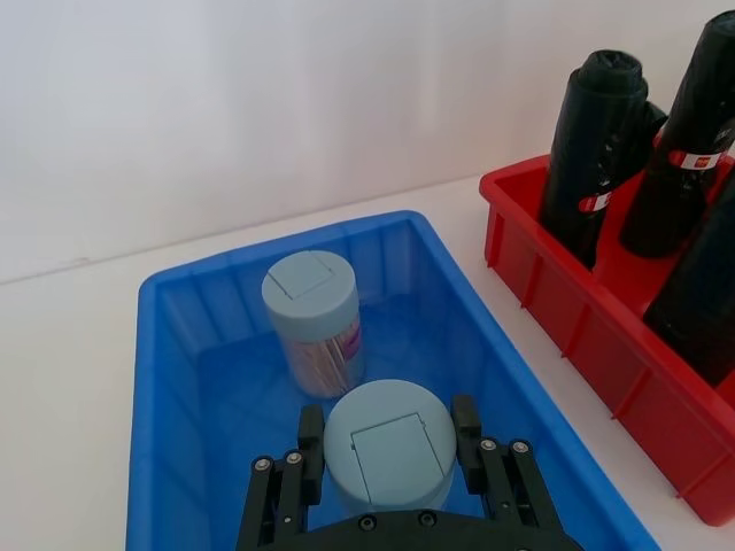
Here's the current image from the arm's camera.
the black tube seen at [609, 123] est. width: 0.047 meters.
object width the pale blue lid seen at [310, 292]: 0.045 meters.
true length of the black tube seen at [609, 123]: 0.104 meters.
